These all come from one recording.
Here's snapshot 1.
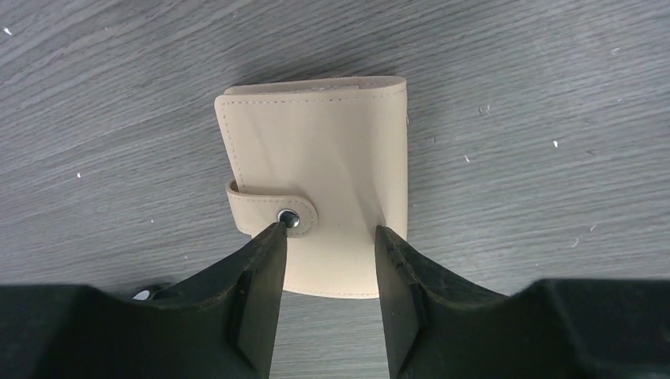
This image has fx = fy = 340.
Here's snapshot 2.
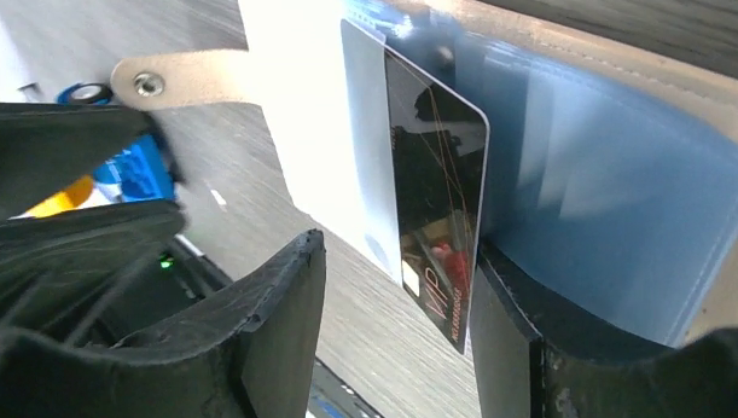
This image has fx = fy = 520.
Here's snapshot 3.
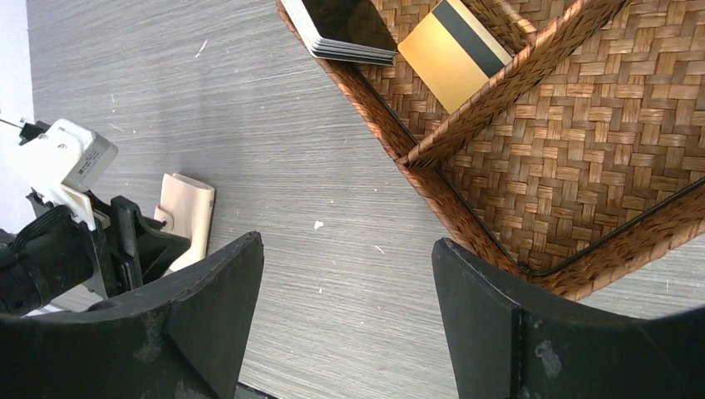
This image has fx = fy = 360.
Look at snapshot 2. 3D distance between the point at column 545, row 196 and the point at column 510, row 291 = 2.6 cm.
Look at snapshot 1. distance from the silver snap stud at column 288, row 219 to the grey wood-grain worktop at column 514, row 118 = 10.1 cm.
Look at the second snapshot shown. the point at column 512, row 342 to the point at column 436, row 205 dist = 5.0 cm.
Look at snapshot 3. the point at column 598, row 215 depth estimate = 22.9 cm.
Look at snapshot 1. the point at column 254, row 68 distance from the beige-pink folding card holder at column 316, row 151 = 4.6 cm.
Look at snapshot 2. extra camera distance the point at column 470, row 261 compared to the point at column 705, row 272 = 2.9 cm.
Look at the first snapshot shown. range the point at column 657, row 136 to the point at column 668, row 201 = 3.4 cm.
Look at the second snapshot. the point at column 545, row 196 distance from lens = 11.1 cm.
